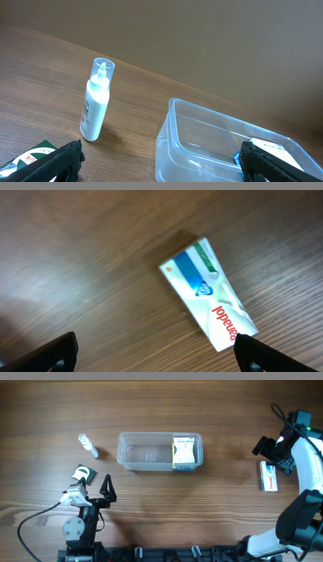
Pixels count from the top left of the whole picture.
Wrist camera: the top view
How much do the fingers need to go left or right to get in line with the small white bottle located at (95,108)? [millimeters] left: 98
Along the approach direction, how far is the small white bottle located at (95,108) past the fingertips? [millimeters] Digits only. 134
